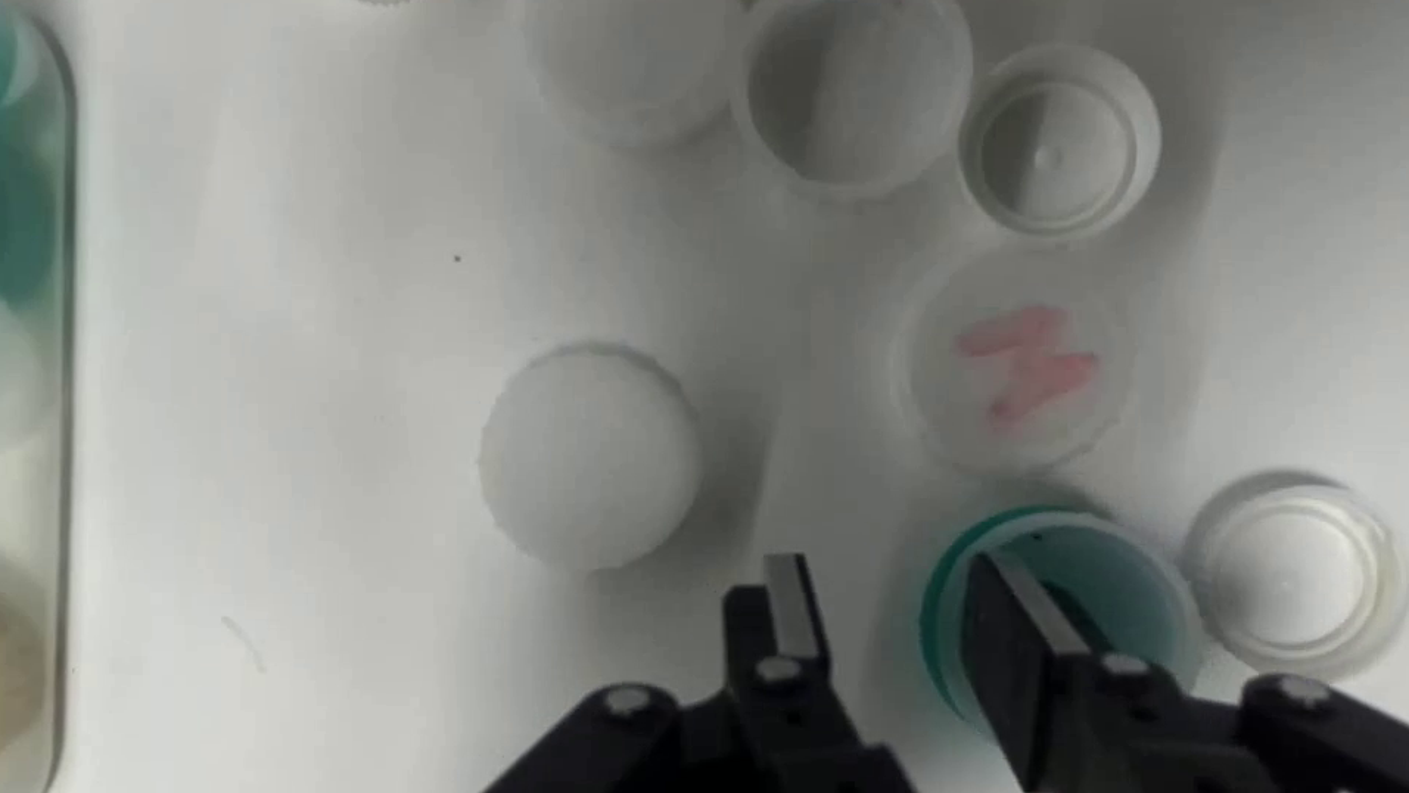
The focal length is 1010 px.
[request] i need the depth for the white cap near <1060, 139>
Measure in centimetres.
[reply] 17.3 cm.
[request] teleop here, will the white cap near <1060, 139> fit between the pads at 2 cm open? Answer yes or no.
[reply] No.
